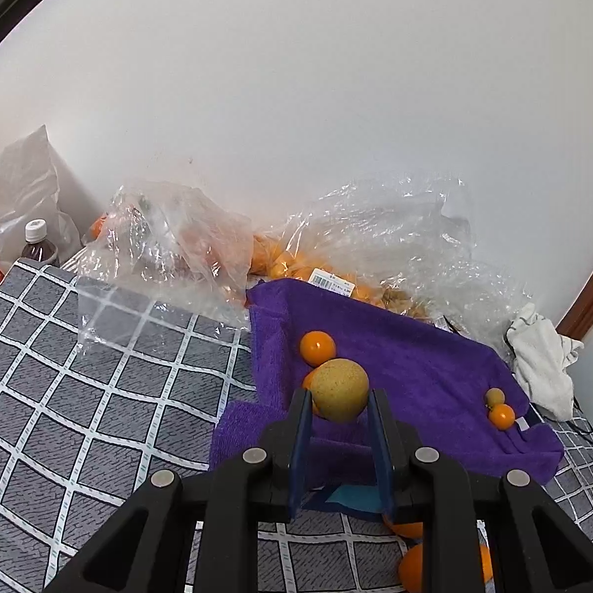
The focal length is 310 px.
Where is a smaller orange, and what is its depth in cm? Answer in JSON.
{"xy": [317, 346], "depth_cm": 26.3}
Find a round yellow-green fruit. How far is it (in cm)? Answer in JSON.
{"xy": [339, 384], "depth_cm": 11.5}
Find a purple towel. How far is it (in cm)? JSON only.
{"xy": [435, 375], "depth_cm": 35.2}
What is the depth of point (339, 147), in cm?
37.6
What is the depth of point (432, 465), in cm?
7.3
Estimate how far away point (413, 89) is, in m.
0.33
